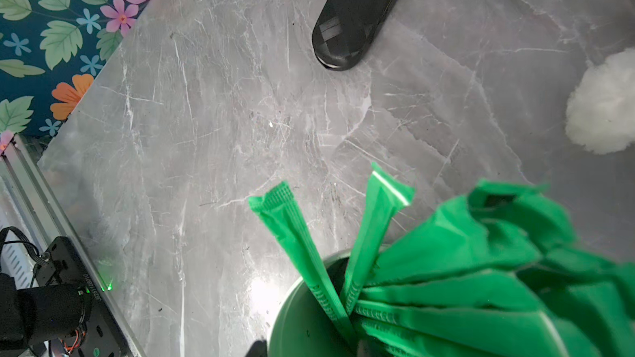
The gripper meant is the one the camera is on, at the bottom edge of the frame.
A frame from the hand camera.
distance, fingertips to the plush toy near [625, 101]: 10.6 in
